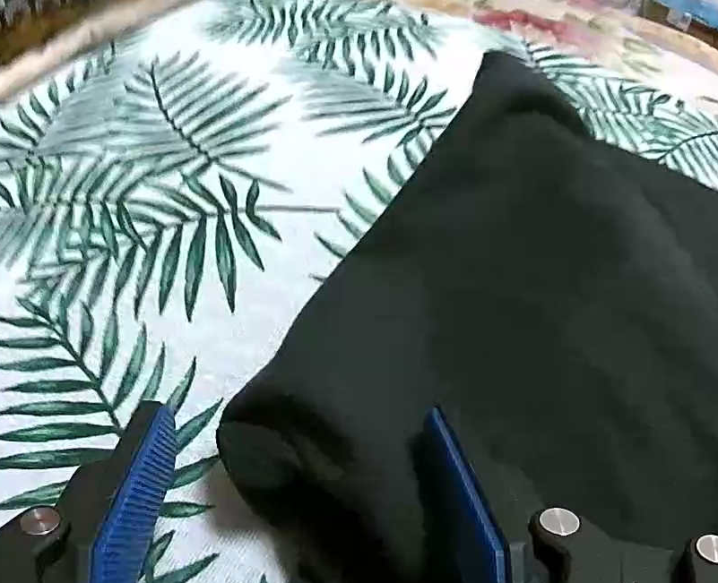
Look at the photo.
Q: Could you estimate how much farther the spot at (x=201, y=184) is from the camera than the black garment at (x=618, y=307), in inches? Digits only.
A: 2.5
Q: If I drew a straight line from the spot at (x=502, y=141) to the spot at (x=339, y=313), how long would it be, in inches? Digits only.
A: 3.7
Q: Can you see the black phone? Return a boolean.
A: false
